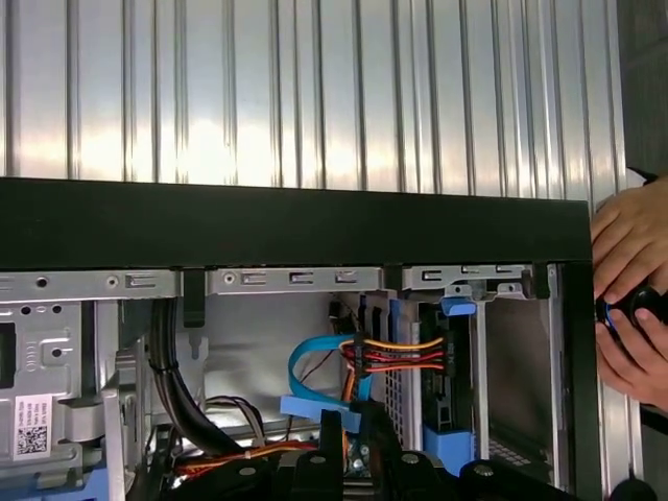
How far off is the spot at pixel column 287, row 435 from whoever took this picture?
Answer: 34.6 cm
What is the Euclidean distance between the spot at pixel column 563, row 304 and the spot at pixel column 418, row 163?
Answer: 21.2 cm
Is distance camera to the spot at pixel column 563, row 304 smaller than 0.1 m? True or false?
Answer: false
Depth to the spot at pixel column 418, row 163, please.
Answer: 40.5 cm
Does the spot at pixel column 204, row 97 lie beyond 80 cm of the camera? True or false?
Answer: false
